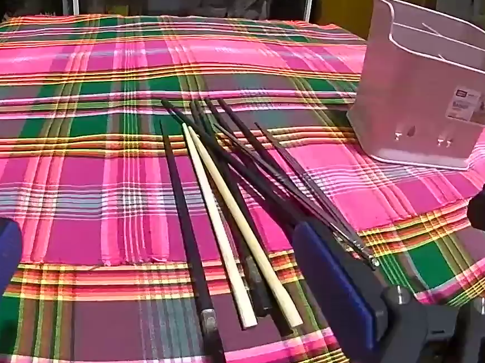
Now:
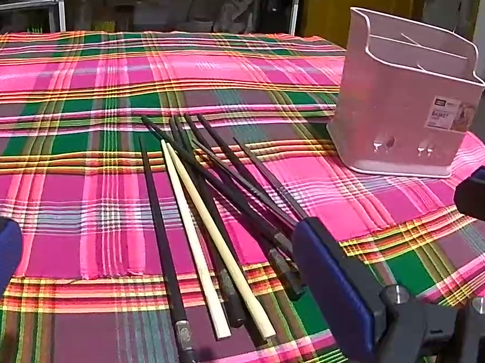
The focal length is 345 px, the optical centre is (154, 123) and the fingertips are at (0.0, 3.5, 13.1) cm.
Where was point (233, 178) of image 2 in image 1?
[256, 163]
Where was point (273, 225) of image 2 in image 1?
[297, 212]
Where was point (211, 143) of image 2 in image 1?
[232, 128]
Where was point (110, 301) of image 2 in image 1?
[133, 288]
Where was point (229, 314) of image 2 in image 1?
[255, 303]
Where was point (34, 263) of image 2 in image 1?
[53, 249]
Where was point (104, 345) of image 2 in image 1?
[127, 334]
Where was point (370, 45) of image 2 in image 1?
[393, 33]
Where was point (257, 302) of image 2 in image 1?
[284, 290]
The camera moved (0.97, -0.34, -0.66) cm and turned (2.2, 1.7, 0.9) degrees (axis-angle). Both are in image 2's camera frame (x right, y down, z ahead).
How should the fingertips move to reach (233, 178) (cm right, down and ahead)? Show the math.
Same point in image 1: (256, 163)
Lens distortion: too large to triangulate
Depth by eye ≈ 27.5 cm
Right of the camera ≈ 6.4 cm
Down from the camera ≈ 4.5 cm
Offset = (right, down, depth) − fingertips = (6.4, 4.5, 27.5) − (0.0, 3.5, 13.1) = (6.4, 1.0, 14.4) cm
Would closing now pinch that exact spot? no
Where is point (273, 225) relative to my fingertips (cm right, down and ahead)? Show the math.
Same point in image 1: (297, 212)
Lens distortion: too large to triangulate
Depth by eye ≈ 22.5 cm
Right of the camera ≈ 8.3 cm
Down from the camera ≈ 7.2 cm
Offset = (right, down, depth) − fingertips = (8.3, 7.2, 22.5) − (0.0, 3.5, 13.1) = (8.3, 3.7, 9.4) cm
Would closing now pinch that exact spot? no
